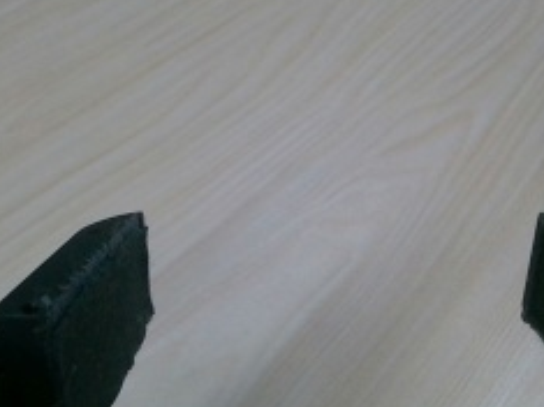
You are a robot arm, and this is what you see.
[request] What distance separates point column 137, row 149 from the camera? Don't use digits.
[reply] Twenty-eight centimetres
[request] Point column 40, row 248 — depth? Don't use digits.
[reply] Twenty-five centimetres
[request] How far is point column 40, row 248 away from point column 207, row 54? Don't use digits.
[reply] Sixteen centimetres
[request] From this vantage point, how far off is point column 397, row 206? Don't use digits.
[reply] Twenty-six centimetres
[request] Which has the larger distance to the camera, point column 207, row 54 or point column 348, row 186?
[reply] Point column 207, row 54
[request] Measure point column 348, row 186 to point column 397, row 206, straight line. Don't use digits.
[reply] Three centimetres
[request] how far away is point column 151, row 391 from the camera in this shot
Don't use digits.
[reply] Twenty-one centimetres
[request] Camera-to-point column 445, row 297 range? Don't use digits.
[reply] Twenty-three centimetres
